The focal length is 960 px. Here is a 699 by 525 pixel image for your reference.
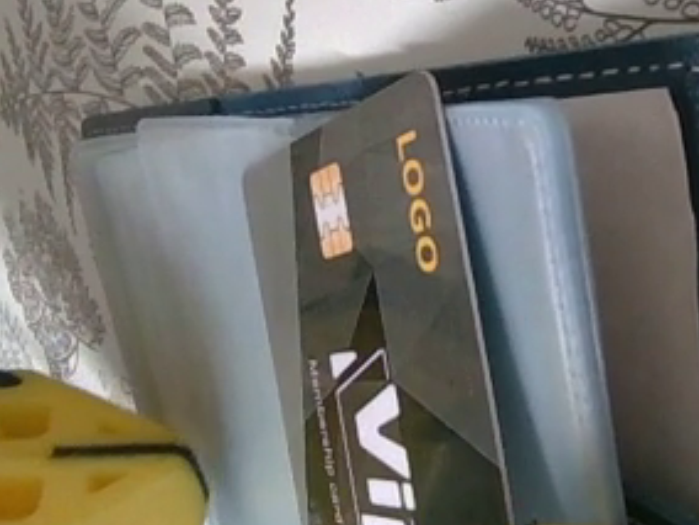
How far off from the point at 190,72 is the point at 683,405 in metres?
0.115

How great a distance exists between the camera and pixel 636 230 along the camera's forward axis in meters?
0.090

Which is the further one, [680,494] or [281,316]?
[281,316]

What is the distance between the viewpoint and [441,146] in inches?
3.73

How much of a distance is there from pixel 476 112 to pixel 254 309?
0.213 ft

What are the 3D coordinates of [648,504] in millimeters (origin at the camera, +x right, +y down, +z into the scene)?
(29, 24, 92)

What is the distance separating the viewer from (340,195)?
0.115m

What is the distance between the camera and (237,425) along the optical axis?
164mm

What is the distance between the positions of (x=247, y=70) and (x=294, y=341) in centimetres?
5.0

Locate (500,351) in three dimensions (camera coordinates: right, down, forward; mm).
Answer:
(15, 9, 95)

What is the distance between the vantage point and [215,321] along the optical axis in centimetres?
16.3

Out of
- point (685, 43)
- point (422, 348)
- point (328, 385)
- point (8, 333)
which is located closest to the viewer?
point (685, 43)

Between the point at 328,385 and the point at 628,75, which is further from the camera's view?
the point at 328,385

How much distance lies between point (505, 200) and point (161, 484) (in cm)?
10.0

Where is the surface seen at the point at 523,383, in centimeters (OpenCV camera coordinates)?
(1.7, 1.2, 9.3)

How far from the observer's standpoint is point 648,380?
0.092 metres

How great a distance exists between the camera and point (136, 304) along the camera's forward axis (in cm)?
19.2

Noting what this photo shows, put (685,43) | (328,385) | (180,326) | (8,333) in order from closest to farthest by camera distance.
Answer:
(685,43), (328,385), (180,326), (8,333)

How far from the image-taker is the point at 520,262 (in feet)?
0.296

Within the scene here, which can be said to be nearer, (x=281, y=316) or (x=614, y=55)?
(x=614, y=55)

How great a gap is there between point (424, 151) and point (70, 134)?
156mm

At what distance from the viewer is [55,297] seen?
0.274 meters
